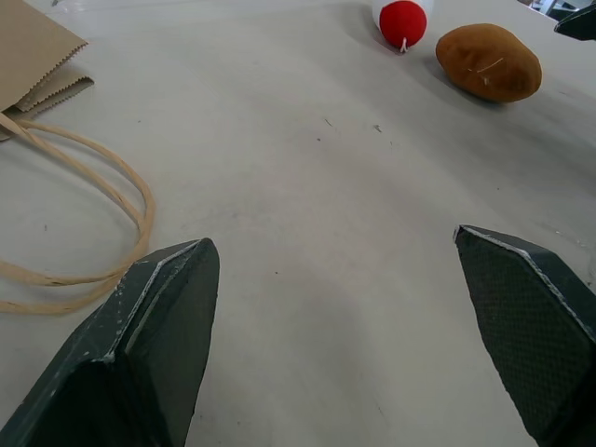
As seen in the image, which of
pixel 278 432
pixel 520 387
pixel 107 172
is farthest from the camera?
pixel 107 172

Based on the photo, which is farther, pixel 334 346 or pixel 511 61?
pixel 511 61

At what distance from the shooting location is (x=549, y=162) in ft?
0.912

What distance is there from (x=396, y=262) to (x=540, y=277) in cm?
10.7

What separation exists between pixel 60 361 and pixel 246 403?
73 mm

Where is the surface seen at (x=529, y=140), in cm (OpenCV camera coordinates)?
(18.6, -6.9, 29.5)

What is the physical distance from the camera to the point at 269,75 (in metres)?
0.257

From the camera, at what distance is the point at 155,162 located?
17.7 centimetres

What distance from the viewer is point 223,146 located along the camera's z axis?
0.646 ft

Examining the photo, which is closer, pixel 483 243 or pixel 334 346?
pixel 483 243

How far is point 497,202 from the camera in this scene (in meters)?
0.227

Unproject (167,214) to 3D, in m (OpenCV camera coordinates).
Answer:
(-0.056, -0.005, 0.159)

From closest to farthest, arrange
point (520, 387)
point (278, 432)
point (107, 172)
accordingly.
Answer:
point (520, 387), point (278, 432), point (107, 172)

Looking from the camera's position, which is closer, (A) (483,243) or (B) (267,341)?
(A) (483,243)

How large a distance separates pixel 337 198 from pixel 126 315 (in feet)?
0.474

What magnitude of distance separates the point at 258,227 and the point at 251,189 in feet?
0.079

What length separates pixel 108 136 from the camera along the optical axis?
18.1 centimetres

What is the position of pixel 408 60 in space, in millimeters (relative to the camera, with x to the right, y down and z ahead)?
(101, -153, 336)

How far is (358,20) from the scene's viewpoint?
1.203ft

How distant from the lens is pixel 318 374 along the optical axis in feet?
0.424

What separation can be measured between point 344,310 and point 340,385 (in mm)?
30

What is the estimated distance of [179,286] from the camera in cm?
7.0

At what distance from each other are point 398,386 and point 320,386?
0.028m
